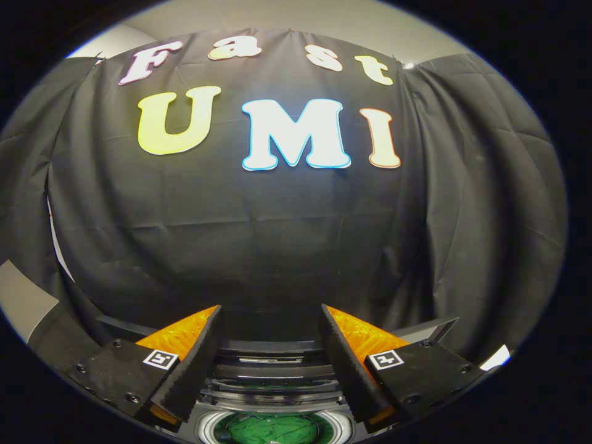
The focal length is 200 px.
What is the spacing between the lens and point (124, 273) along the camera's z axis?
0.562 metres

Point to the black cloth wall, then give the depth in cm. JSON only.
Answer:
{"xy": [271, 235], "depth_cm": 67.3}

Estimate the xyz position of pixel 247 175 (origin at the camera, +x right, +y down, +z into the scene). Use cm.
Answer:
(-15.5, -17.5, 62.9)

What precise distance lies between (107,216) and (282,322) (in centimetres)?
86.7

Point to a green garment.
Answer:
(271, 428)

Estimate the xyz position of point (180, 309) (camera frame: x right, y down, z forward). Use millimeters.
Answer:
(-461, 411, 652)

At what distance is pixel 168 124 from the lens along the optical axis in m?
0.539

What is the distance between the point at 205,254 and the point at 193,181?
0.959ft

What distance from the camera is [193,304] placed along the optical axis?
66.1cm

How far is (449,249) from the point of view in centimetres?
58.1

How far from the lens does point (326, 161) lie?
65.6cm

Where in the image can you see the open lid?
(271,349)

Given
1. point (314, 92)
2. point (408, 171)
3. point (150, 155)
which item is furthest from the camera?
point (408, 171)

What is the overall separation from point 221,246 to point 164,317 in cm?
48.2

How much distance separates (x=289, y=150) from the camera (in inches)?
24.90

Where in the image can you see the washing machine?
(271, 385)

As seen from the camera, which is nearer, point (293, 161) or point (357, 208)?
point (293, 161)

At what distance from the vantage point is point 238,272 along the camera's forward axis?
67.4cm

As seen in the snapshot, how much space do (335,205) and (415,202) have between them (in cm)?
34.9

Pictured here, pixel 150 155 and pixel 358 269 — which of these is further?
pixel 358 269

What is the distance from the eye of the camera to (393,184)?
737mm
